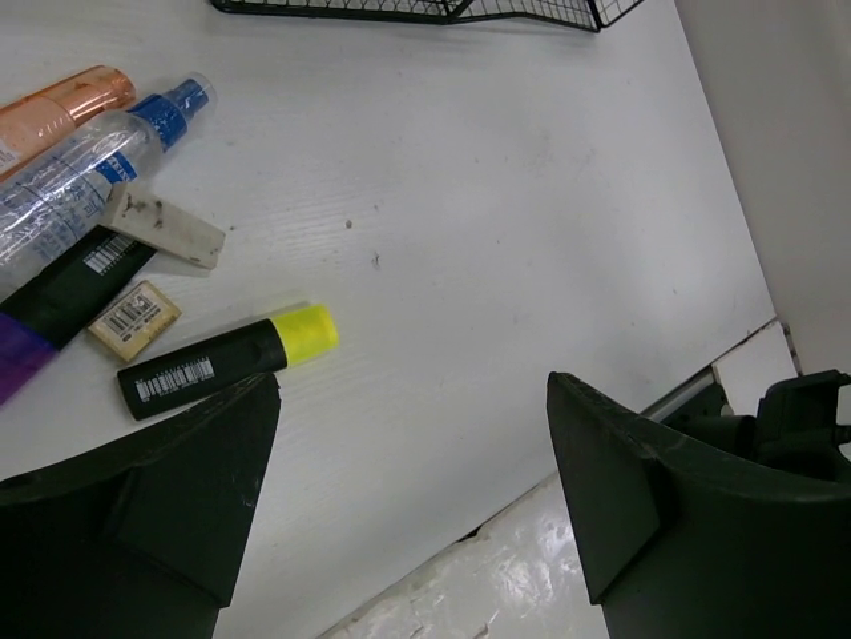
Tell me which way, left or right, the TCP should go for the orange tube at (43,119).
left
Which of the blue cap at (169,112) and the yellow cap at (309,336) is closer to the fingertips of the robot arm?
the yellow cap
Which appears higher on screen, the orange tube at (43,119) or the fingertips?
the orange tube at (43,119)
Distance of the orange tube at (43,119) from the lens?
22.4 cm
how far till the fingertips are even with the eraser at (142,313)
6.8 cm
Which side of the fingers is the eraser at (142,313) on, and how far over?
left by 12.1 cm
